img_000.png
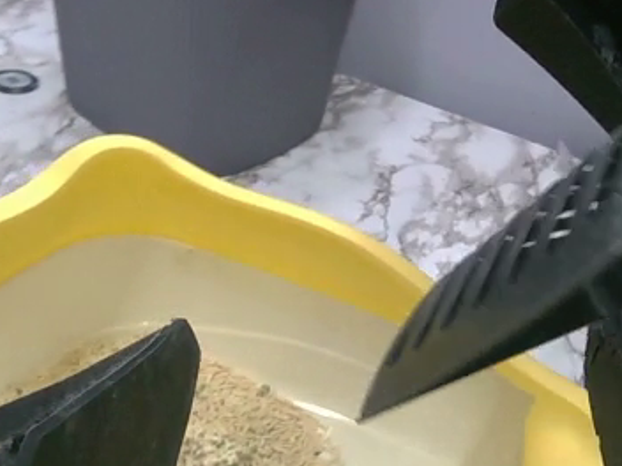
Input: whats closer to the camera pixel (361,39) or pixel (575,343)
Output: pixel (575,343)
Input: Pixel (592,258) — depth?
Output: about 10.0 centimetres
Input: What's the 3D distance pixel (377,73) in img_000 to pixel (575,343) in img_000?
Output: about 44.9 centimetres
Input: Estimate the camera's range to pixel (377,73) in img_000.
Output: about 84.3 centimetres
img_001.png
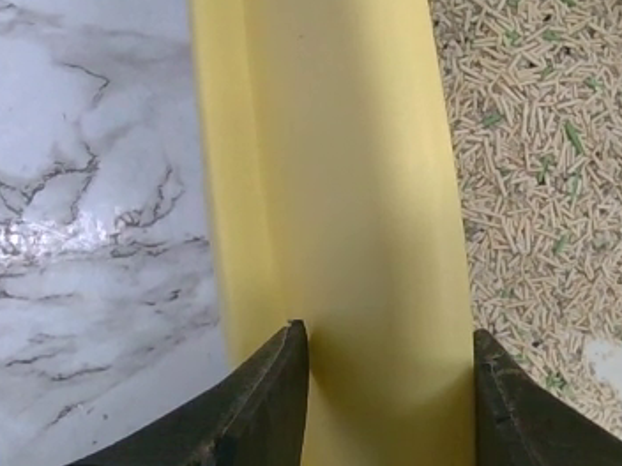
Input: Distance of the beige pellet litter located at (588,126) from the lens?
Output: about 26.0 centimetres
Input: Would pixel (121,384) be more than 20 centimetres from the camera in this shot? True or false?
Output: true
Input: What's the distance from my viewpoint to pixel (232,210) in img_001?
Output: about 15.9 centimetres
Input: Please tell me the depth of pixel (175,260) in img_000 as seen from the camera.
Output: about 41.2 centimetres
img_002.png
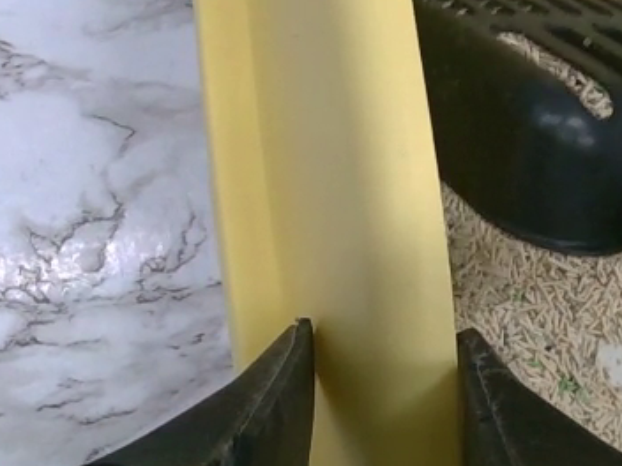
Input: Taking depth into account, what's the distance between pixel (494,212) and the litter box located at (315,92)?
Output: about 4.2 centimetres
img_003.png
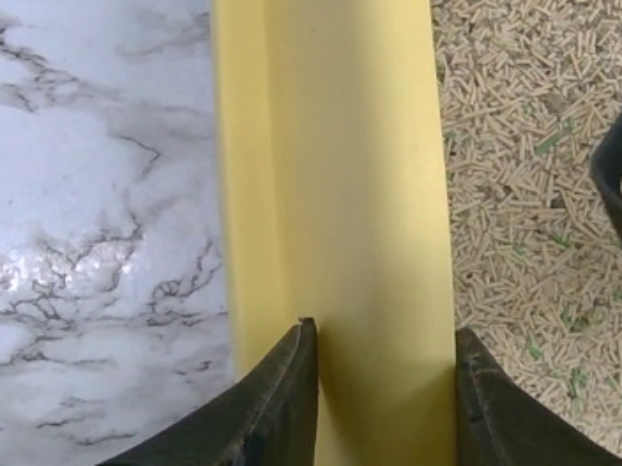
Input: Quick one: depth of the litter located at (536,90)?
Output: about 25.7 centimetres
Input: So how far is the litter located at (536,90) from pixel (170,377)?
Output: about 16.9 centimetres
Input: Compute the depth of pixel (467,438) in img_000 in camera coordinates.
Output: about 41.2 centimetres
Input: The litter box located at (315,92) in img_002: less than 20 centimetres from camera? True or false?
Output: true
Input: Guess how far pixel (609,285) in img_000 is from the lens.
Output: about 10.0 centimetres
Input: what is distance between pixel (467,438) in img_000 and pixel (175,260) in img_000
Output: about 20.4 centimetres
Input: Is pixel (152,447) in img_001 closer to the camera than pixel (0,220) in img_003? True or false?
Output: true
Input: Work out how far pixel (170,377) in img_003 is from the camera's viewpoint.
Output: about 24.2 centimetres
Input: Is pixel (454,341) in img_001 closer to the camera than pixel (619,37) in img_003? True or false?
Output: true
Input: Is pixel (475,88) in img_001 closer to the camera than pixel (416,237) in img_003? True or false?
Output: false
